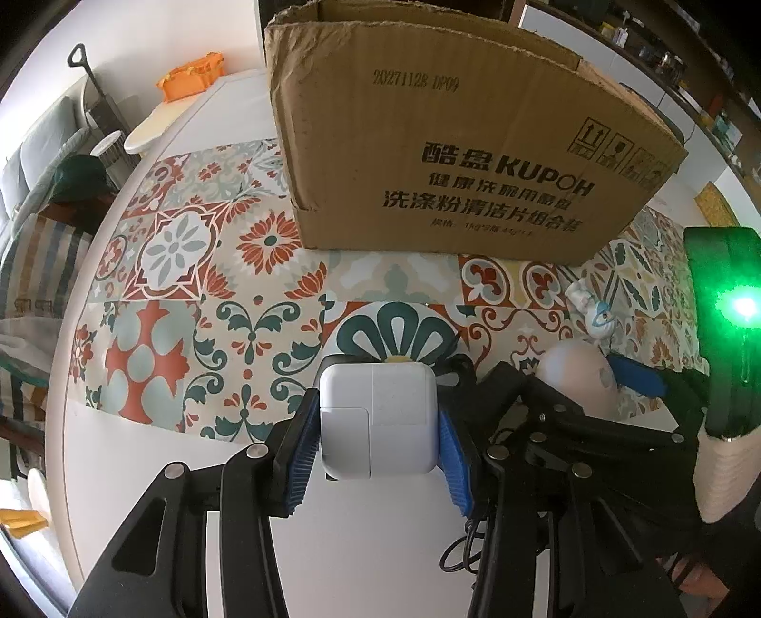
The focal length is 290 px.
Operator: Would the white charger go between two walls 3 inches apart? (Y/N)
Robot: Y
Operator: what is distance of the brown cardboard box to the camera
Robot: About 4.0 inches
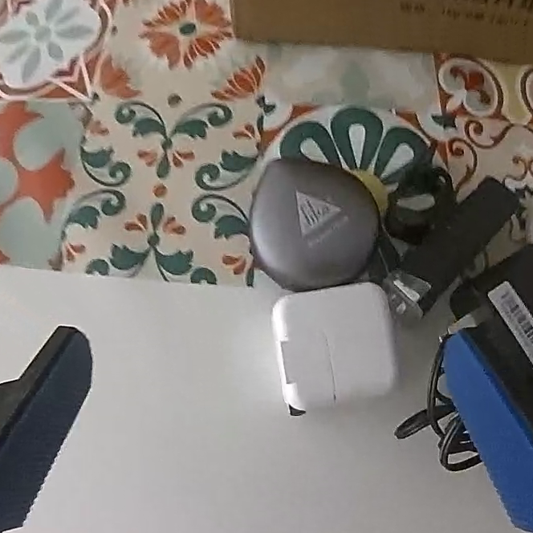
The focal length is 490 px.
Operator: Would the white square power adapter go between two walls 0.8 inches apart? (Y/N)
Robot: N
Operator: what is distance of the white square power adapter to the camera
Robot: About 6.7 inches
